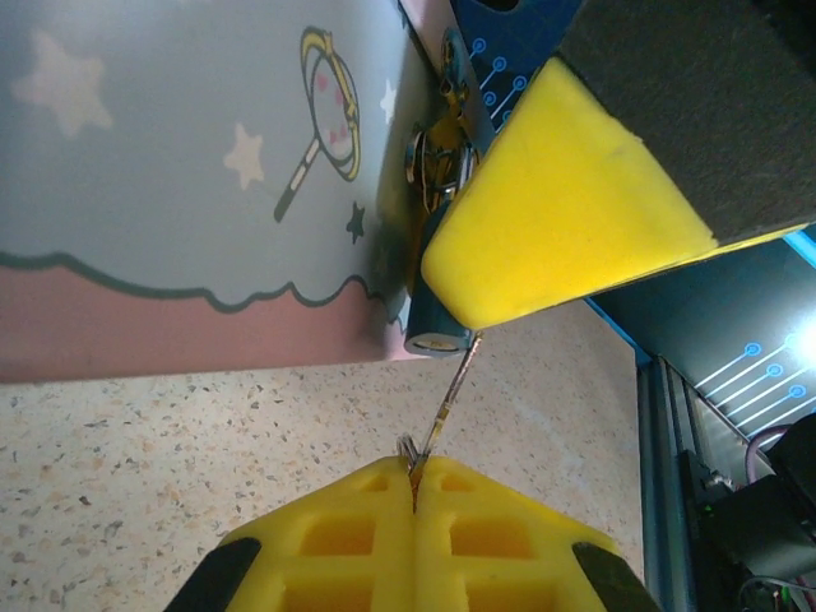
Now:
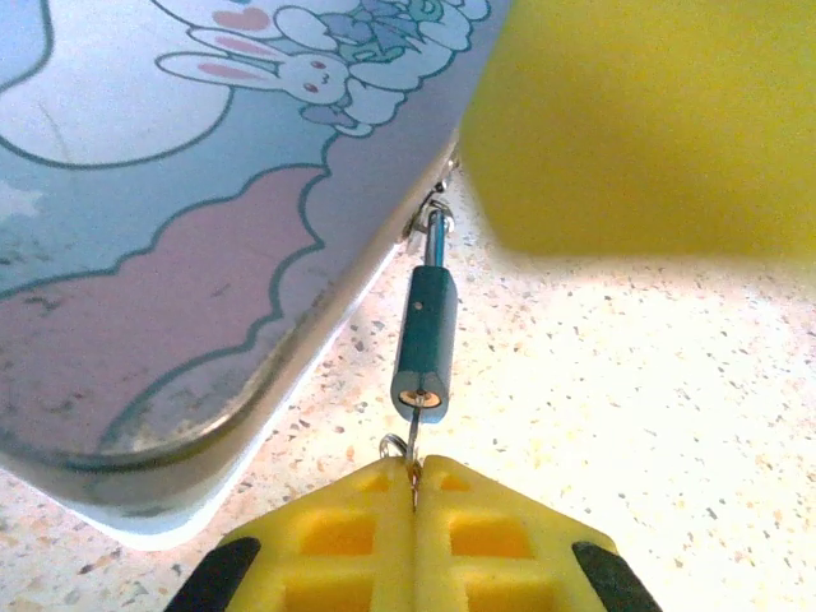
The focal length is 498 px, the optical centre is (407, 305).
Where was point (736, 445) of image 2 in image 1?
hidden
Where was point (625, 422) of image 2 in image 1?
hidden
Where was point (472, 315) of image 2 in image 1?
[383, 440]
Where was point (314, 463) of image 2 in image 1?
hidden
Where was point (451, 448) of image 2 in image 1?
hidden
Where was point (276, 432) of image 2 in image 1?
hidden
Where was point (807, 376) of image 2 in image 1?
[580, 485]
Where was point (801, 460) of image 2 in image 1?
hidden
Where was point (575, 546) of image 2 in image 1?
on the gripper
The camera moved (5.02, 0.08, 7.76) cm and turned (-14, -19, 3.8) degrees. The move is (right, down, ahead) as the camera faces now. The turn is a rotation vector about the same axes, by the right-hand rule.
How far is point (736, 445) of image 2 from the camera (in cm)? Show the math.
In image 1: hidden, so can't triangulate
Depth by eye ≈ 17.4 cm
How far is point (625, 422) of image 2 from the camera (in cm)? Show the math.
In image 1: hidden, so can't triangulate
Depth by eye ≈ 16.2 cm
